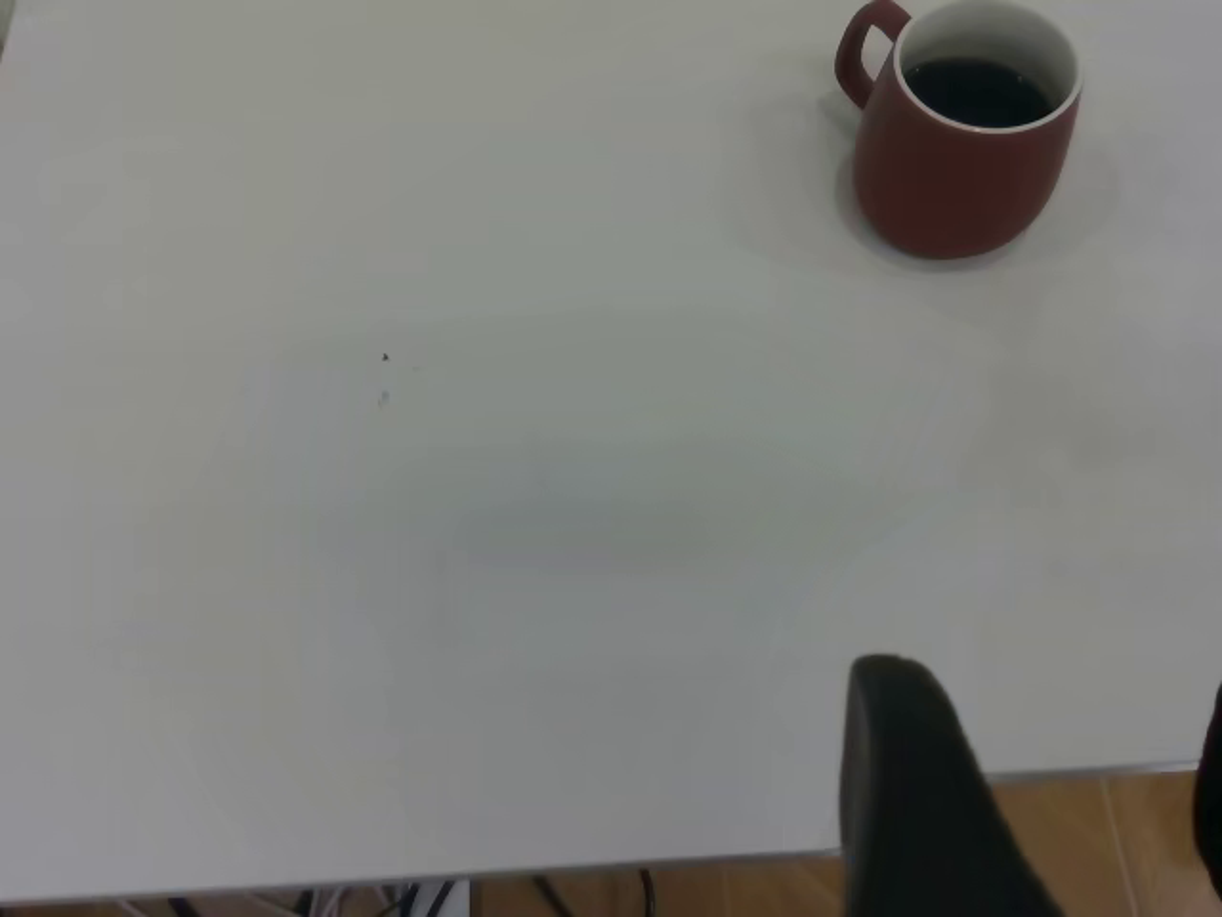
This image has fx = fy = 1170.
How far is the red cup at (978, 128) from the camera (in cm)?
51.9
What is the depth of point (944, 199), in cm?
53.2
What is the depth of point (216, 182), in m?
0.595
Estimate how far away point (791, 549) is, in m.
0.500
